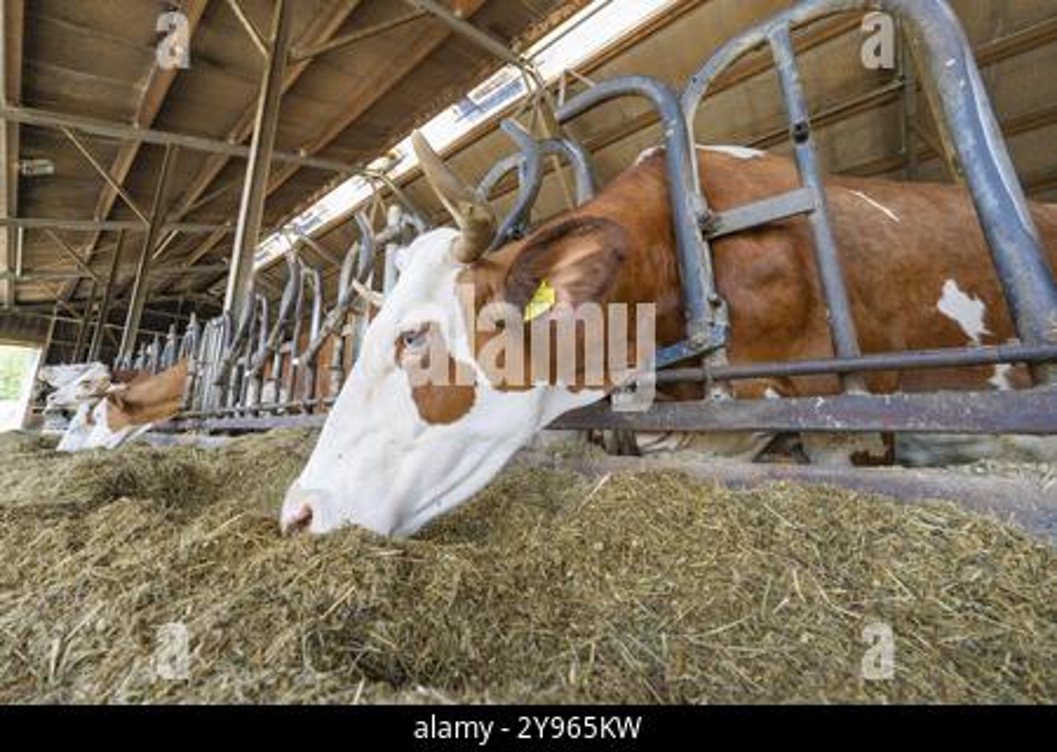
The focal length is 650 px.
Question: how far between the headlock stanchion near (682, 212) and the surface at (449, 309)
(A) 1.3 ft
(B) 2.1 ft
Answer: B

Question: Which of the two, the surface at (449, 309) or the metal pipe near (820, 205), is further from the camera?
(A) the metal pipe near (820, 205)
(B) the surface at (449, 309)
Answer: B

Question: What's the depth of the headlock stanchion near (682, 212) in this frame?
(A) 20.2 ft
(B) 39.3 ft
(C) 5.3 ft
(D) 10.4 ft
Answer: C

